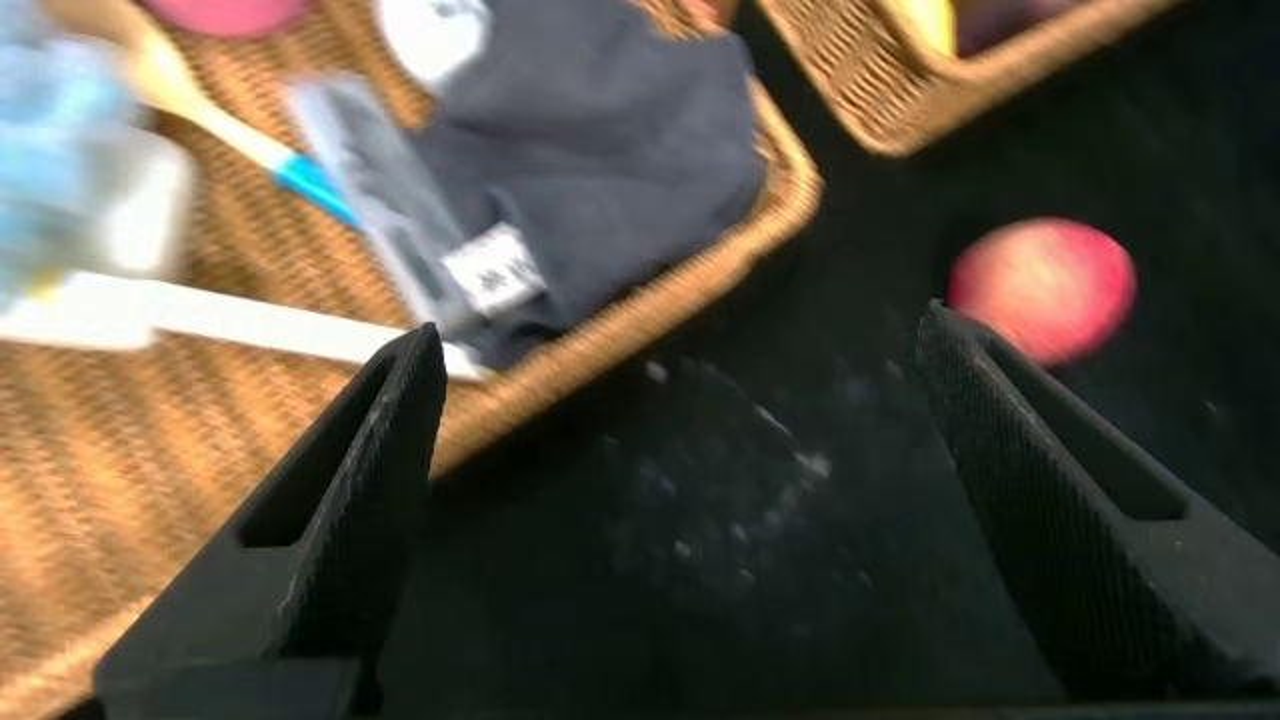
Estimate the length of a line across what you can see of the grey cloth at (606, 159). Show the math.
Actual span ≈ 13.2 cm
Opposite edges: (444, 195), (754, 127)
Span in the image = √((754 - 444)² + (195 - 127)²) = 317 px
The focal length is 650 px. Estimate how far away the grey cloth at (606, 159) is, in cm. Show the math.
Depth = focal length · actual span / span in the image = 650 · 13.2 / 317 = 27.1 cm
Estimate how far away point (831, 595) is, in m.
0.29
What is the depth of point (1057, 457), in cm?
8.4
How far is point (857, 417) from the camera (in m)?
0.32
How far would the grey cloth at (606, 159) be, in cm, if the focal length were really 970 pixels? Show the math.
Depth = focal length · actual span / span in the image = 970 · 13.2 / 317 = 40.4 cm
